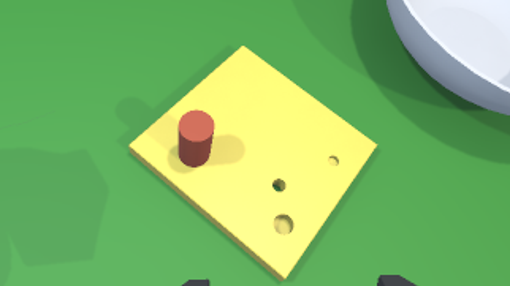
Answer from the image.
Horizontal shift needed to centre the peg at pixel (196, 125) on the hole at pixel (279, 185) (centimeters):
5
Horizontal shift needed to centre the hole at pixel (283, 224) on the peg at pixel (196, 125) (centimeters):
6
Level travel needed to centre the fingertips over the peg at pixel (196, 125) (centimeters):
8
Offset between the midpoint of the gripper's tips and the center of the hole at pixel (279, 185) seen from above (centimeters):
6
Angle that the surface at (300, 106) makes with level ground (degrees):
0
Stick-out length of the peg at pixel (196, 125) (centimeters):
3
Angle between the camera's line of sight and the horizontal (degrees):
63
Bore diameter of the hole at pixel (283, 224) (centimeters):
1
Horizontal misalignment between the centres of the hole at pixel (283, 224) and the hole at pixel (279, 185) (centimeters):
2
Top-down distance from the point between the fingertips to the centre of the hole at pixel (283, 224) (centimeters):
5
